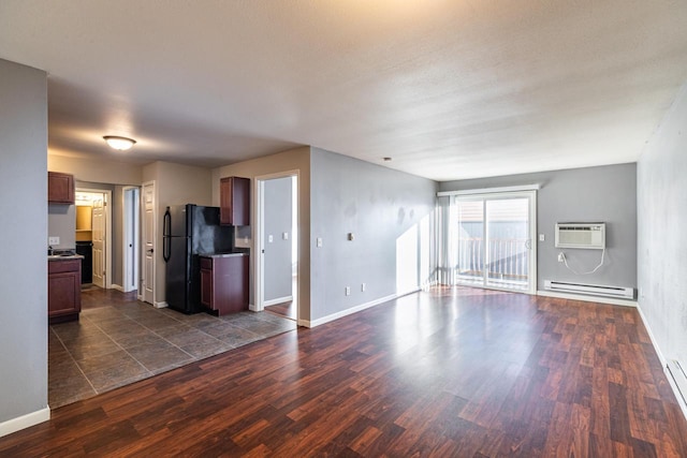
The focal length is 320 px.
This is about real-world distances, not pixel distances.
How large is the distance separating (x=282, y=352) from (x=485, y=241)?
5121 millimetres

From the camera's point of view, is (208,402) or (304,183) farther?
(304,183)

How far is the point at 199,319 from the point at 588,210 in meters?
6.69

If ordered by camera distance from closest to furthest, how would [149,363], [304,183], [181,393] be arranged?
[181,393]
[149,363]
[304,183]

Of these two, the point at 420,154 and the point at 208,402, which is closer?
the point at 208,402

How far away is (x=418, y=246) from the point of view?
22.0 ft

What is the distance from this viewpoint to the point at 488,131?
11.7 feet

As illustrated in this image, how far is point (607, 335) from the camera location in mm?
3922

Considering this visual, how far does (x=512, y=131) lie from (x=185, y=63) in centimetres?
328

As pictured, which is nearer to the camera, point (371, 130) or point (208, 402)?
point (208, 402)

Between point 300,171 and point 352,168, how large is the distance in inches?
38.3

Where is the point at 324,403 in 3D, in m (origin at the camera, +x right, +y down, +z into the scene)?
(-0.14, 1.33, 2.43)

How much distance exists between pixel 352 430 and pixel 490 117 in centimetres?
296

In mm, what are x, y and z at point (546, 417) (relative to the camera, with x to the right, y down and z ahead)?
(1429, 1327, 2246)

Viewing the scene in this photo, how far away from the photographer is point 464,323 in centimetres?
444

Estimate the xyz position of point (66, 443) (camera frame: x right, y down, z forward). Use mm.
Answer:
(-1715, 1327, 1976)

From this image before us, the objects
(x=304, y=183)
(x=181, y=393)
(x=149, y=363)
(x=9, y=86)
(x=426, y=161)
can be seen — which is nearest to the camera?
(x=9, y=86)

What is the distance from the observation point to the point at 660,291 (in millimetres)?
3256

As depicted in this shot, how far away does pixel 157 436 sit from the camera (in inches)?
80.7

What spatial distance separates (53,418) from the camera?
7.28 ft

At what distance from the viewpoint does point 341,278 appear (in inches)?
187

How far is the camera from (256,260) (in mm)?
4996

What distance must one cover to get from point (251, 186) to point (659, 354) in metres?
5.36
